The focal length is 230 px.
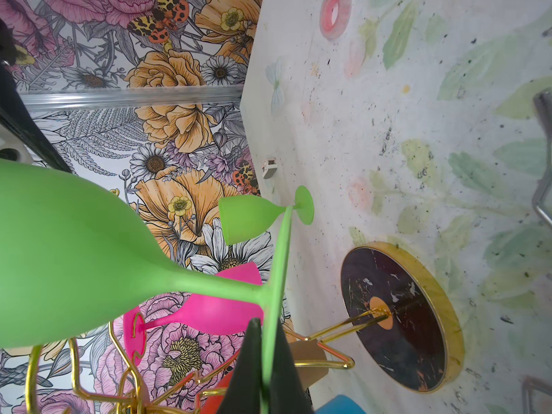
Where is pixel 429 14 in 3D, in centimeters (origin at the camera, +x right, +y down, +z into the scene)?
(13.2, -15.6, 20.3)

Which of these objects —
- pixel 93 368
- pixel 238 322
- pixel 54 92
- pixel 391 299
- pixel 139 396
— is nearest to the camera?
pixel 139 396

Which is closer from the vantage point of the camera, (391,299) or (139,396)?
(139,396)

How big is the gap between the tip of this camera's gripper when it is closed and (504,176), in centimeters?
20.4

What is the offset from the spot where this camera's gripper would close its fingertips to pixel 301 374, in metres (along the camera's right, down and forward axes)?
(0.028, 0.097, 0.127)

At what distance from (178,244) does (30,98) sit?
557 millimetres

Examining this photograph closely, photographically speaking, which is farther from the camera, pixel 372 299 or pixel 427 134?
pixel 372 299

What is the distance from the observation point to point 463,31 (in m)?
0.184

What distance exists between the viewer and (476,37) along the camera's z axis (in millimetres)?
177

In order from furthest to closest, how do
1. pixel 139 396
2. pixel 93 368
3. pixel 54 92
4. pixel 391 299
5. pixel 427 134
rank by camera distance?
pixel 54 92
pixel 93 368
pixel 391 299
pixel 427 134
pixel 139 396

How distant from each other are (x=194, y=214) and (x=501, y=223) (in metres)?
0.650

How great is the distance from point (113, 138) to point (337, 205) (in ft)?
2.246

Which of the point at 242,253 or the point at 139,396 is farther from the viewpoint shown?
the point at 242,253

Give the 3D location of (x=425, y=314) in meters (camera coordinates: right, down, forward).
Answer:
(0.145, 0.097, 0.237)

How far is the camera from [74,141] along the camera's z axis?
0.638 meters

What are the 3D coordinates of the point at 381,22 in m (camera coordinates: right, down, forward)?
(0.110, -0.181, 0.244)

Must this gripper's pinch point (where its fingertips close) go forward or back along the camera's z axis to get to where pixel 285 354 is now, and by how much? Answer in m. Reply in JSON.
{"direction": "back", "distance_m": 0.019}

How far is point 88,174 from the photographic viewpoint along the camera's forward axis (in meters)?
0.628

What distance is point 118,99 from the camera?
688 millimetres

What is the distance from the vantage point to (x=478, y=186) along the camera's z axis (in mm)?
195

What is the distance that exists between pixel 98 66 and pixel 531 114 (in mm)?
834

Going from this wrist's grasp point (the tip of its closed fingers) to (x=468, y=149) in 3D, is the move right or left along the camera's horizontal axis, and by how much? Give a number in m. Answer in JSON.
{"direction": "right", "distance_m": 0.162}

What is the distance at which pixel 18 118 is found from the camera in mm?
126

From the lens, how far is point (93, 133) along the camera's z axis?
25.94 inches

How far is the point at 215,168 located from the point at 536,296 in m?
0.705

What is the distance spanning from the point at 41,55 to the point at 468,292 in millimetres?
902

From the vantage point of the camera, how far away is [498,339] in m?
0.203
